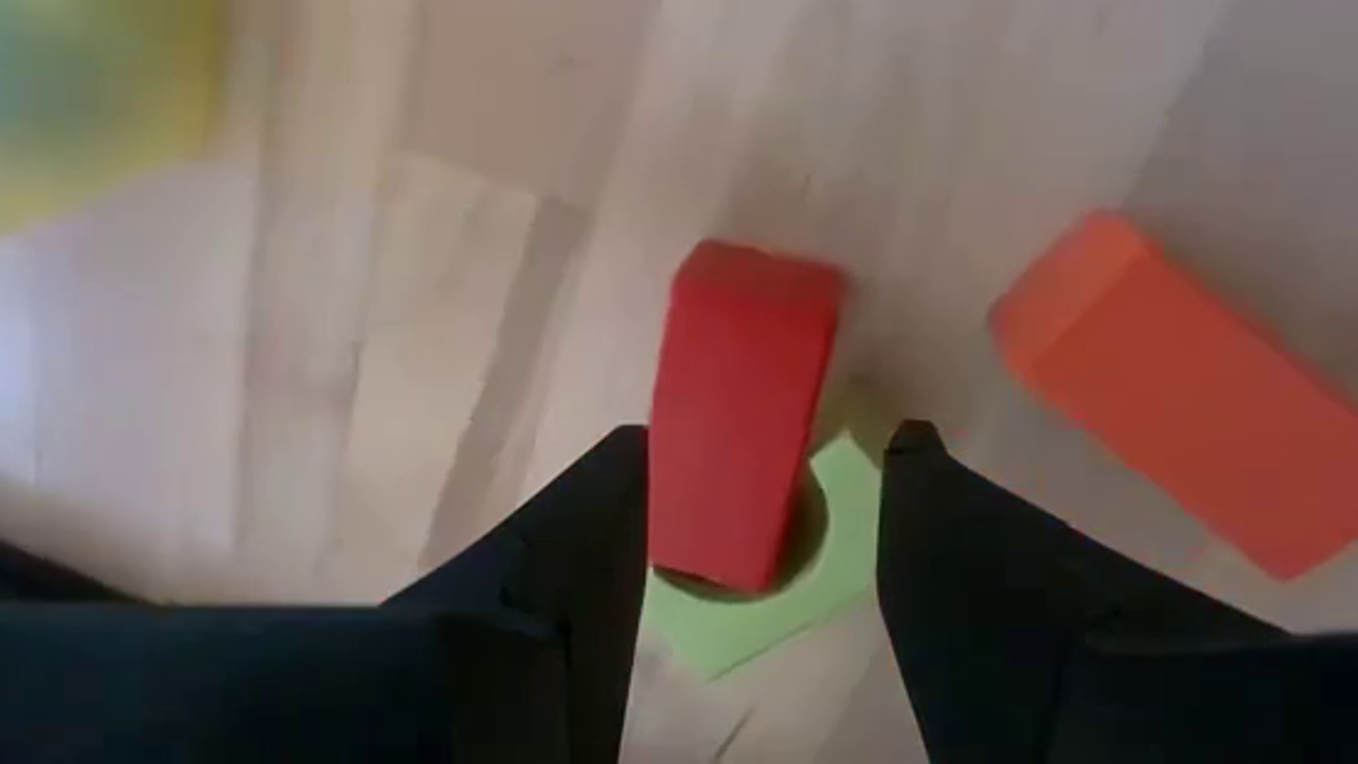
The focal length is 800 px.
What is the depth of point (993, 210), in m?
0.150
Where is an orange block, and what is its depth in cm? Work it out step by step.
Pixel: (1206, 396)
Edge pixels: (1152, 481), (1265, 336)
Span in pixels = sqrt((1265 - 1152)^2 + (481 - 336)^2) = 184 px
Physical span: about 2.8 cm
Distance = focal length * physical span / span in pixels = 800 * 2.8 / 184 = 12.2 cm
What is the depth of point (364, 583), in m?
0.216
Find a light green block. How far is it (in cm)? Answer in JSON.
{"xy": [764, 605], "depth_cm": 15.4}
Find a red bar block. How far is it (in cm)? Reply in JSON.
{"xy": [737, 406], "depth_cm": 14.1}
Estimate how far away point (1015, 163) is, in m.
0.146
